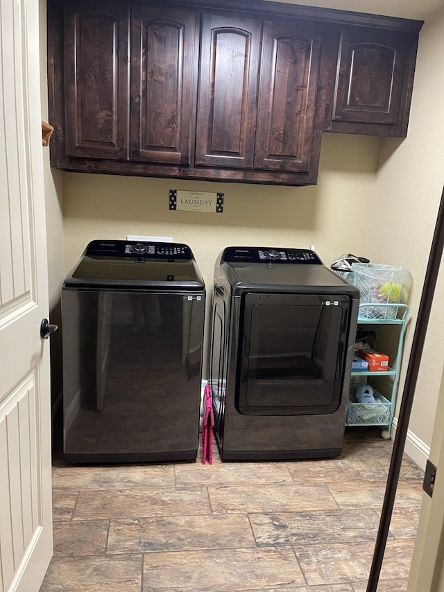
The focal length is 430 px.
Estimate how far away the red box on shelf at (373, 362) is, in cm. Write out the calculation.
Edge pixels: (359, 357), (389, 357)
Actual span: about 16.7 cm
Span in the image = 389 - 359 = 30 px
Distance = focal length * actual span / span in the image = 430 * 16.7 / 30 = 239.4 cm
